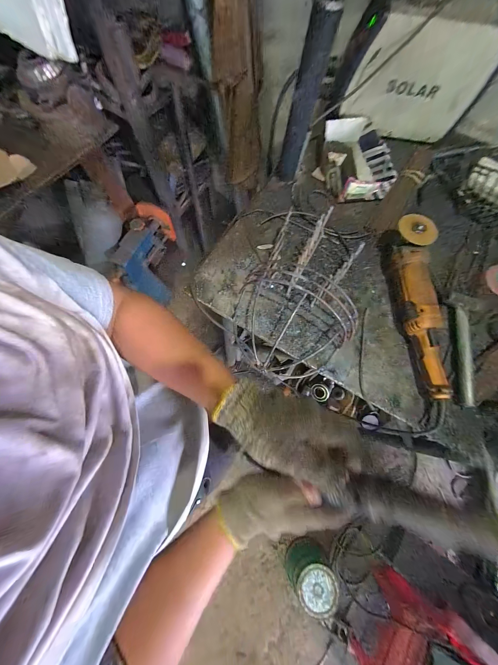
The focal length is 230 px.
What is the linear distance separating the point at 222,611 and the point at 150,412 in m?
1.293

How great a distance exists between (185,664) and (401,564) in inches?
38.83

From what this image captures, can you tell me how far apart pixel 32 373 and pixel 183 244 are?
145.0cm

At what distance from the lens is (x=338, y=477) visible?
0.722 feet

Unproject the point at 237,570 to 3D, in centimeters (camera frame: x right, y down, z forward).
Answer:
(-5.1, 108.6, 104.0)

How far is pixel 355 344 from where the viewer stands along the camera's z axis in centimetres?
48.7

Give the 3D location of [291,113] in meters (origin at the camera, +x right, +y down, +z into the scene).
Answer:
(0.091, -0.466, 0.485)

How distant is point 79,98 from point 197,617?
1237 mm

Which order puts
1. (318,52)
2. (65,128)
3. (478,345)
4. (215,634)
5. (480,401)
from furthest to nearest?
(215,634), (65,128), (478,345), (480,401), (318,52)

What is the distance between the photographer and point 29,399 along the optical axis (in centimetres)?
15.9

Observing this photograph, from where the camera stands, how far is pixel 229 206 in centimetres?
137.7

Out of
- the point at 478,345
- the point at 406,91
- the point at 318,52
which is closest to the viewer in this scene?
the point at 318,52

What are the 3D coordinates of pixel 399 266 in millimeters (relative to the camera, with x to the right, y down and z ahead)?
(322, -142, 488)

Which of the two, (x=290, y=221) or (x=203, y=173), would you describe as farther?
(x=203, y=173)

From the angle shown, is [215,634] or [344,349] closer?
[344,349]

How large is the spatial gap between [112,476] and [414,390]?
0.517 metres

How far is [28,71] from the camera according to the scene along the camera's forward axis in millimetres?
643

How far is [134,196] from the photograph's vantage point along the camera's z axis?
1.293 metres

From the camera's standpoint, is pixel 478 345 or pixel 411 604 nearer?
pixel 478 345

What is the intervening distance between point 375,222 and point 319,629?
5.224ft

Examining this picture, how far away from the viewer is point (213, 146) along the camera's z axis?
3.622 feet

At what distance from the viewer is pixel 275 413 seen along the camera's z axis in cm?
23.1

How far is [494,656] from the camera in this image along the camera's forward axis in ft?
2.448
